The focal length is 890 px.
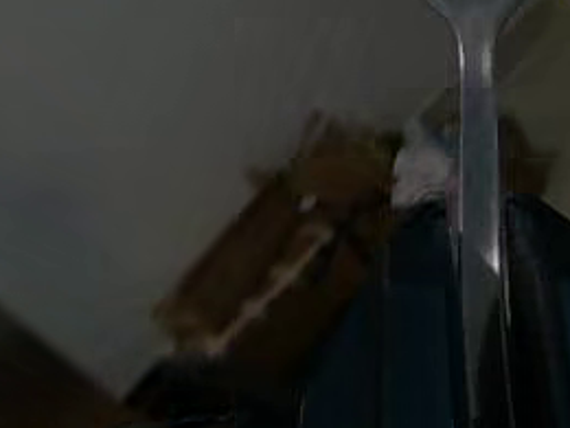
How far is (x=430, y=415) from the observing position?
72mm

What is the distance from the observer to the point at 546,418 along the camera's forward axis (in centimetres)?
7.4

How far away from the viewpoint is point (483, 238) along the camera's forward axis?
9.6 centimetres

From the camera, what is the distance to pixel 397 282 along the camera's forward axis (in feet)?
0.27
